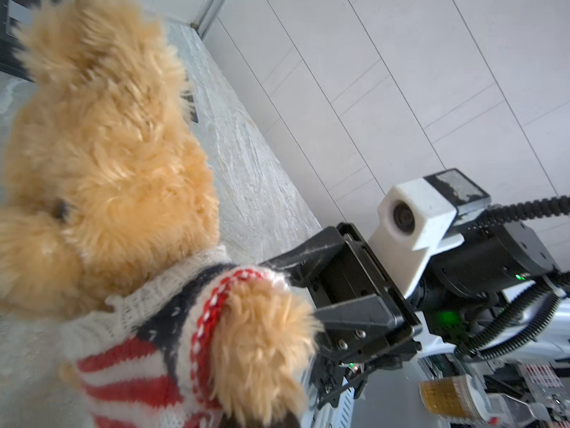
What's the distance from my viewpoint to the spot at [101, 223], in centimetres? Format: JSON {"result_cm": 8.8}
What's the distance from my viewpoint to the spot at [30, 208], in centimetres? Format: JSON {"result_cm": 8.6}
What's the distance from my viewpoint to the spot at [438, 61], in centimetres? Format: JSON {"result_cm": 55.3}
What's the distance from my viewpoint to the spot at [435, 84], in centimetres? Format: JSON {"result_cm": 56.8}
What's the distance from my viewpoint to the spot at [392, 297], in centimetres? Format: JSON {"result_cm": 19.6}
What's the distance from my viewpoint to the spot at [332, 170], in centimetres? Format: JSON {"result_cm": 70.5}
